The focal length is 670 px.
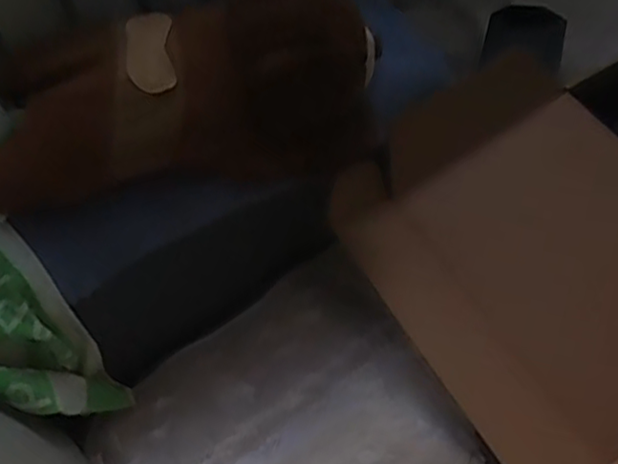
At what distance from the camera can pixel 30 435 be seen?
1.940 ft

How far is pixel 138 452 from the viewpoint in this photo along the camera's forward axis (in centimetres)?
67.0

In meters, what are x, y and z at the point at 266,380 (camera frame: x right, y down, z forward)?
(-0.044, 0.156, 0.706)

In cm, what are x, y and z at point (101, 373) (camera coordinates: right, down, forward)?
(-20.8, 14.2, 67.7)

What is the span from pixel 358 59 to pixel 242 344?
1.066 ft

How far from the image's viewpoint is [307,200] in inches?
28.16

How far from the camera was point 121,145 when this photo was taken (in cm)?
63.9

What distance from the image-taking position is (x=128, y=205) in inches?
27.10

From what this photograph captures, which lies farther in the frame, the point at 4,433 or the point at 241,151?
the point at 241,151

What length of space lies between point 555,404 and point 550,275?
0.166 meters

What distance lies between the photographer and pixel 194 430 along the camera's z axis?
0.682 m

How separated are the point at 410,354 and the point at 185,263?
0.852ft

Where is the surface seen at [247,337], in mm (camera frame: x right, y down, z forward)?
(-66, 115, 732)

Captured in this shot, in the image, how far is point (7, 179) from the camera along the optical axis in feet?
2.204

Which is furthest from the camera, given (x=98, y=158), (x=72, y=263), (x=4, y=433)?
(x=72, y=263)

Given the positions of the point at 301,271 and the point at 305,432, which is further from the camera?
the point at 301,271

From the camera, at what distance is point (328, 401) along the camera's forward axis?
0.687 metres

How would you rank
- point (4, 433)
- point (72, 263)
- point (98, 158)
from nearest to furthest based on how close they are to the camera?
point (4, 433), point (98, 158), point (72, 263)

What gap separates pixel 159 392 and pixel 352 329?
0.704 ft

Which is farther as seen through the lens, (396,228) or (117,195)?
(396,228)

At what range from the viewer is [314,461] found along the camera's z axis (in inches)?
25.66

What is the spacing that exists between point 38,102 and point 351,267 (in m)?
0.361

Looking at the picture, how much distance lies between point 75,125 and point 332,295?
0.317 m
